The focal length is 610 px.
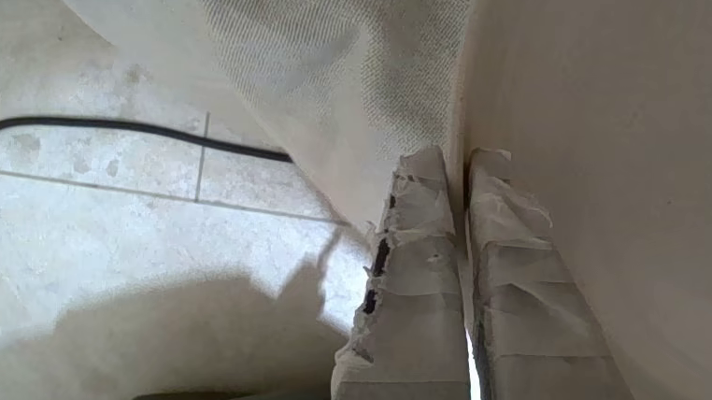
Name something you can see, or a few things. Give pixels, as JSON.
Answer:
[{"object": "cloth", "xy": [256, 10]}]

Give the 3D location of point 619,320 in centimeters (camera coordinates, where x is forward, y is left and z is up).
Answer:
(17.0, -7.6, -3.5)

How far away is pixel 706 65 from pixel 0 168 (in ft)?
1.975

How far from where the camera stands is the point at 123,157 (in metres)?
0.595

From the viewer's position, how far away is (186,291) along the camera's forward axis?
24.24 inches

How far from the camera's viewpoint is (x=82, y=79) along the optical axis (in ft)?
1.915

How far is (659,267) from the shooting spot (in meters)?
0.175

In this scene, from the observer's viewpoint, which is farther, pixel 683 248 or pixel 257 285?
pixel 257 285

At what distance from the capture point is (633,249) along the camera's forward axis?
0.173 metres

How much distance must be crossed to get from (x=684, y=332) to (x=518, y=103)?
9.0 centimetres

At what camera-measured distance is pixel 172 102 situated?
1.940 ft

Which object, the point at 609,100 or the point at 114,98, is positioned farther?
the point at 114,98

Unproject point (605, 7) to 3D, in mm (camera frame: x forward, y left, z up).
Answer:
(159, -67, 52)

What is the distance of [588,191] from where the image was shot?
0.552 ft

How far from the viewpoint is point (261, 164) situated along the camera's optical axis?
0.602 meters

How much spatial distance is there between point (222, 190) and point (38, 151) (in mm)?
170
